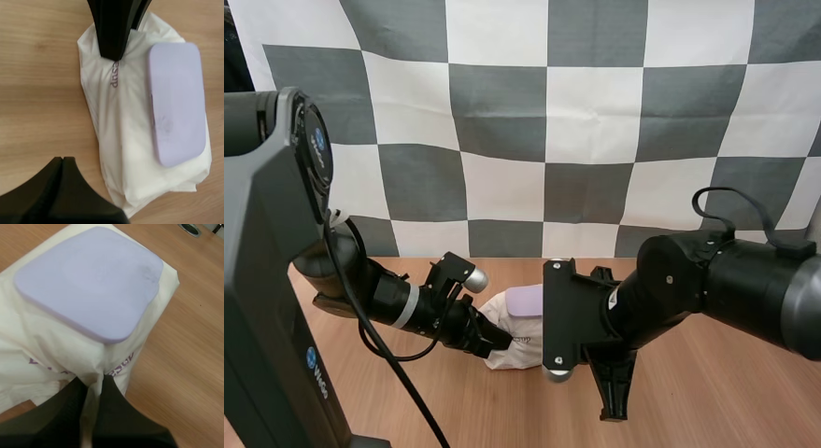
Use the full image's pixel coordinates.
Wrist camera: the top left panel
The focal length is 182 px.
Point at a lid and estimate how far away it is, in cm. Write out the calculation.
Pixel: (177, 102)
Endpoints: (171, 42), (182, 162)
Size in pixels = √((182 - 171)² + (162 - 42)²) = 121 px
Actual size ≈ 11.6 cm
Distance = focal length × actual size / size in pixels = 182 × 11.6 / 121 = 17.4 cm
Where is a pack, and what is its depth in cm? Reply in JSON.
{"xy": [130, 125], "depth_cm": 16.5}
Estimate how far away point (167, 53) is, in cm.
16.7
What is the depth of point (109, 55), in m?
0.17
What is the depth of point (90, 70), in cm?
19.5
